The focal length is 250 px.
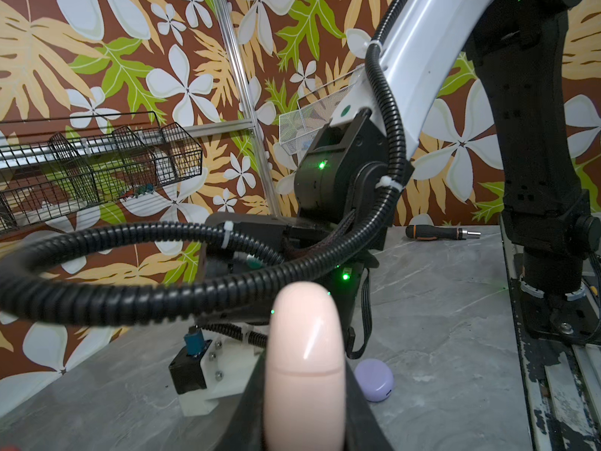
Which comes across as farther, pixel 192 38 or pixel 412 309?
pixel 192 38

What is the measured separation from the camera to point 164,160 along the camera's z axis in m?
0.677

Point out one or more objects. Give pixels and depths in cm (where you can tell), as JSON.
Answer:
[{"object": "pink case", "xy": [304, 335]}, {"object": "lavender case", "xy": [374, 380], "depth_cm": 31.0}]

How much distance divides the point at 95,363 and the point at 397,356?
0.566 meters

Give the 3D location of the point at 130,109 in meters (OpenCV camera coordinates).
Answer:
(-0.426, -0.271, 0.629)

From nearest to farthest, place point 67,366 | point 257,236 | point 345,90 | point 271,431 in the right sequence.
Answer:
1. point 271,431
2. point 257,236
3. point 67,366
4. point 345,90

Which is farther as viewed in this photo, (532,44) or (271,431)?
(532,44)

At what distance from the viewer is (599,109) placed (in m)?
0.478

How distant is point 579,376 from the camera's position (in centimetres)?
27.7

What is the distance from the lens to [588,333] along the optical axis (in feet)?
1.002

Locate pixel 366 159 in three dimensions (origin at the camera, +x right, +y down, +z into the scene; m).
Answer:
(0.044, -0.042, 0.170)

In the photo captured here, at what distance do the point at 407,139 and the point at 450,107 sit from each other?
56.0 centimetres

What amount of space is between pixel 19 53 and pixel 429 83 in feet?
2.367

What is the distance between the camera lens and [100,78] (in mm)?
578

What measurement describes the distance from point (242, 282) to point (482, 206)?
74.9 centimetres

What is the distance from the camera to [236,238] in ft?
0.472

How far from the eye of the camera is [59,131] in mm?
522

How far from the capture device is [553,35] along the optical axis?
22.4 cm
